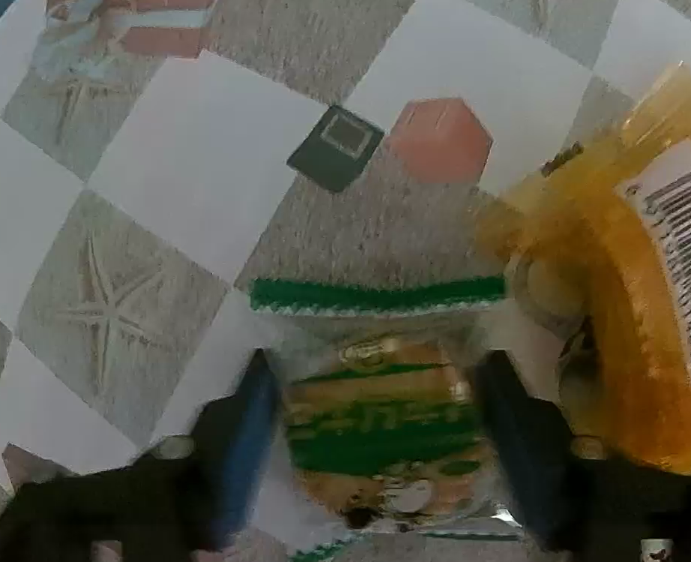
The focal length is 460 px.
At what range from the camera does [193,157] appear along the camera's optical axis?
13.6cm

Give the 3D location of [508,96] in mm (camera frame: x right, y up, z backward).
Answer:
(52, 58, -132)

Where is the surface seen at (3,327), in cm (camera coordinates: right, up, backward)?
(-12.7, -2.0, -13.6)

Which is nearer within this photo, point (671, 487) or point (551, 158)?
point (671, 487)

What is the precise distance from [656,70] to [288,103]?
0.444 feet

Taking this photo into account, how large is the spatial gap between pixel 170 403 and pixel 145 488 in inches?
2.46

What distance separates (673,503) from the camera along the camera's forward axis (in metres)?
0.058

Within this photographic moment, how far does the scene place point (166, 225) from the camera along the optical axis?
0.135 meters

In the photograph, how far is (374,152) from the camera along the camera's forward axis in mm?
133

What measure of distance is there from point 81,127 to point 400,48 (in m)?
0.116

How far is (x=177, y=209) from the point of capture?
5.32 inches

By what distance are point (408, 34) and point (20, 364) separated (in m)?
0.178

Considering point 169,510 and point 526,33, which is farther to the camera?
point 526,33

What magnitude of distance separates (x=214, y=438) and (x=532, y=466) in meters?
0.060

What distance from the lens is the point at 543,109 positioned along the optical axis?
13.0cm

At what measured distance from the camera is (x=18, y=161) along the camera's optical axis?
14.1cm

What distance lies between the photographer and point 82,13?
0.146 m

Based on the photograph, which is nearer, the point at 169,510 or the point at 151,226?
the point at 169,510

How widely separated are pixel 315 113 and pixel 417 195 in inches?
1.59

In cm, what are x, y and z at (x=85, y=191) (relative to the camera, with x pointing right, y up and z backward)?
(-9.0, 2.9, -13.8)

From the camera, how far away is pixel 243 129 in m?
0.136
